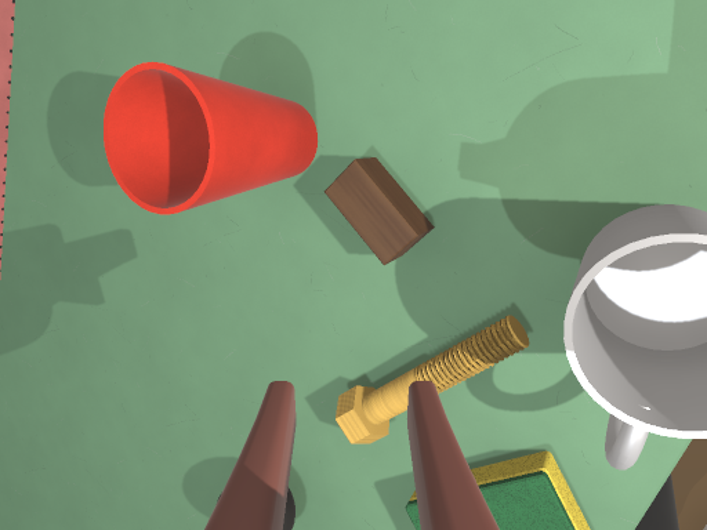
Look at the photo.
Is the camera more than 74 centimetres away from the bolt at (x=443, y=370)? no
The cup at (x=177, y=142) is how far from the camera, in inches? 11.6
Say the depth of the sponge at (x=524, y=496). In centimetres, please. 29.1
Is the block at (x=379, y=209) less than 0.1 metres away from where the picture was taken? no
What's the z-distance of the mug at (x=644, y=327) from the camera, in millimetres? 270
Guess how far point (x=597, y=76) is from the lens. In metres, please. 0.259
